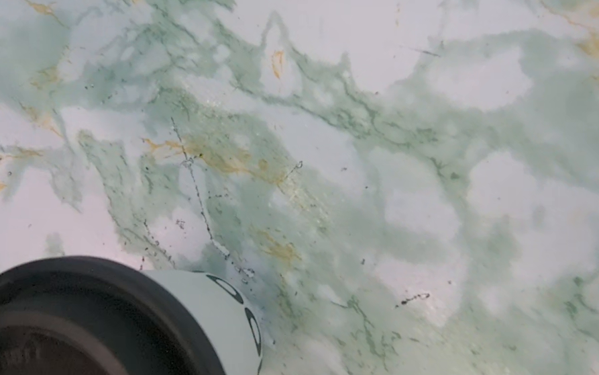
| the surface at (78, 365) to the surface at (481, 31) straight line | 20 cm |
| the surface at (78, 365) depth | 9 cm |
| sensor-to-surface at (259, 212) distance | 21 cm |
